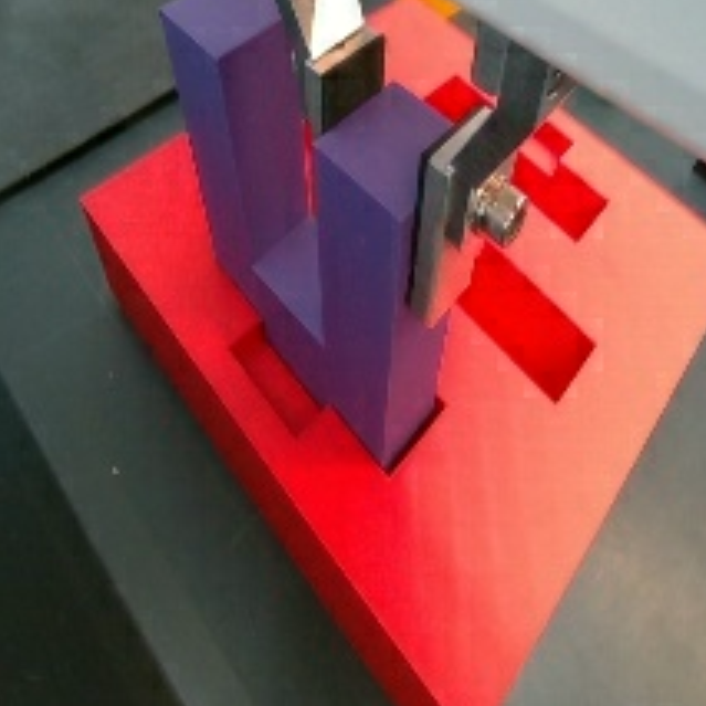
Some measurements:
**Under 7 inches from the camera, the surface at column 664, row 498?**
No.

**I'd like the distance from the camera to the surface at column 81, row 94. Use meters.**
0.317 meters.

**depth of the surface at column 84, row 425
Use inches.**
9.6 inches.

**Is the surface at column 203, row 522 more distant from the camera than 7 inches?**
Yes.

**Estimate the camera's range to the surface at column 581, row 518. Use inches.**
7.4 inches.

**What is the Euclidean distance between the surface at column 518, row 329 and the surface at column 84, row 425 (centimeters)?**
21.2 centimeters.

